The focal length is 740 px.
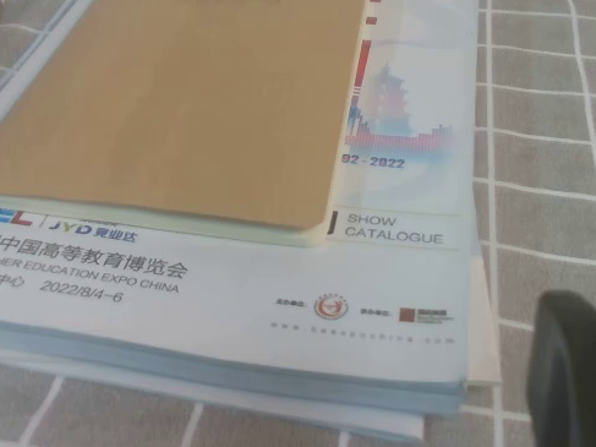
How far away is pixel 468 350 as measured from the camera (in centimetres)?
23.2

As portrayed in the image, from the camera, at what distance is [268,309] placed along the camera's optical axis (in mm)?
245

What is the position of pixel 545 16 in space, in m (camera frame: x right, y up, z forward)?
(0.143, 0.120, 0.427)

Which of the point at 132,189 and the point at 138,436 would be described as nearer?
the point at 138,436

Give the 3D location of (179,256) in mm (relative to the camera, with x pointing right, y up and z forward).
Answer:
(-42, -12, 260)

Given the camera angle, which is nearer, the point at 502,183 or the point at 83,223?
the point at 83,223

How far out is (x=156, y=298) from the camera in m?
0.25

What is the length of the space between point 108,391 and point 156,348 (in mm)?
24

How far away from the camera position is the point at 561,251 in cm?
29.2

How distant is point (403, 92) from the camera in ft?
1.10

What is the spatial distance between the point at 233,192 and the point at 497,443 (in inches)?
4.91

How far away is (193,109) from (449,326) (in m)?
0.14

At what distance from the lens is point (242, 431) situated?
233 mm

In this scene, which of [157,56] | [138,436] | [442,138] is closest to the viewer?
[138,436]

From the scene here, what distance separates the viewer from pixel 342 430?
0.768 ft

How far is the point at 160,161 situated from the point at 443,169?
0.11 meters

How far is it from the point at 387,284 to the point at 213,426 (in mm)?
74

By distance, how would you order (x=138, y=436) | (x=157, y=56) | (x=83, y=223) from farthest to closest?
(x=157, y=56), (x=83, y=223), (x=138, y=436)

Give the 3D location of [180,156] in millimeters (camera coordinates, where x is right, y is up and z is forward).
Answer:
(-46, 26, 288)

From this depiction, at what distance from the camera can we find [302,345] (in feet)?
0.77

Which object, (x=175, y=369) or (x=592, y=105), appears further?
(x=592, y=105)

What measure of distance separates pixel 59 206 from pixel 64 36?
126 millimetres

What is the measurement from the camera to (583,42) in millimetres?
408
